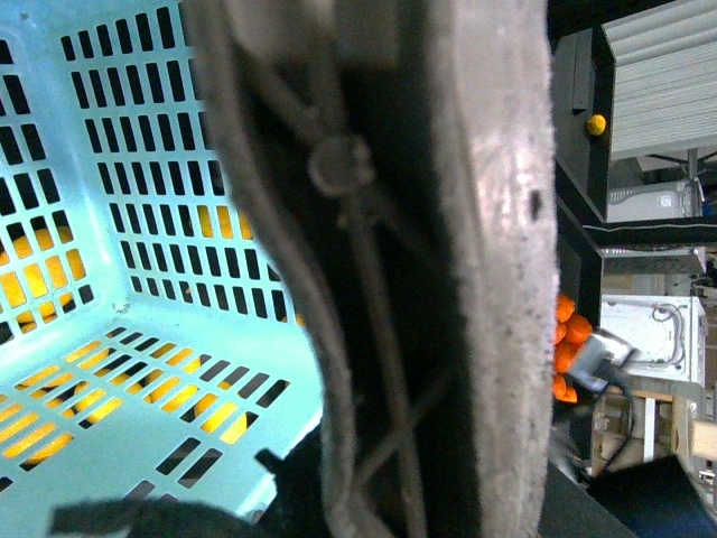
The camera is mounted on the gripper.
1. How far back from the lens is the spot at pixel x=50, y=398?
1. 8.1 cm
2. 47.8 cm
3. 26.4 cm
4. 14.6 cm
3.
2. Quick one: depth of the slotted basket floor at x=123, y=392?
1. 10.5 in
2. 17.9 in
1.
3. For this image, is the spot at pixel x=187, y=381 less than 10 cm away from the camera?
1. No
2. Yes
1.
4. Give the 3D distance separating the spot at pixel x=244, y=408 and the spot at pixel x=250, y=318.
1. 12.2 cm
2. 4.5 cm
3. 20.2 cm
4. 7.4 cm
4.
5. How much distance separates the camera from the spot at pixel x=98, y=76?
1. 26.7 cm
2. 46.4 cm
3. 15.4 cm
1.
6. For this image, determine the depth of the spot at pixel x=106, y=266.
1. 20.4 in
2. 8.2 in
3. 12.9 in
3.
